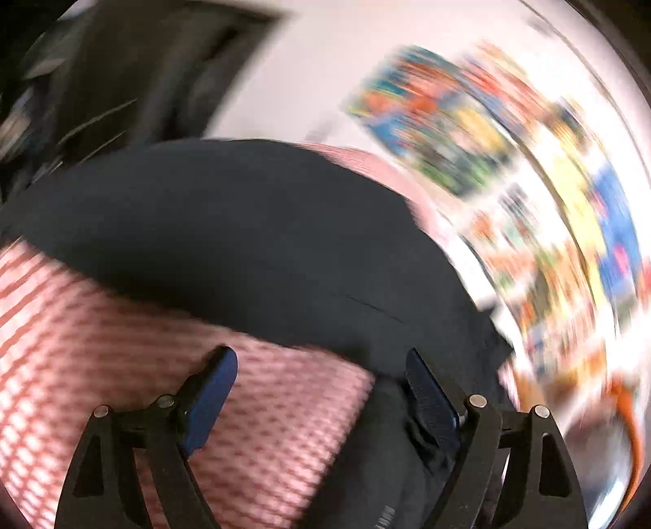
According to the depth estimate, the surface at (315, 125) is 726 mm from the camera.
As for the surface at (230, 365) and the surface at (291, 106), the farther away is the surface at (291, 106).
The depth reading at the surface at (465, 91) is 496 mm.
